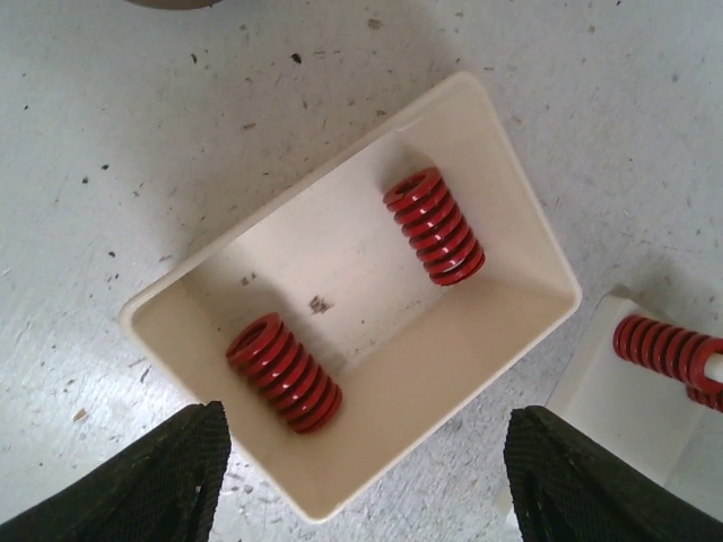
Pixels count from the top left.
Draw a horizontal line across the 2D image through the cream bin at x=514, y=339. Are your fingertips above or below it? Below.
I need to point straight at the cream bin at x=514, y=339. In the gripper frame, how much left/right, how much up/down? 60 mm to the right, 33 mm down.
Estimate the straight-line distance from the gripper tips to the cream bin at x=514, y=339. 110 mm.
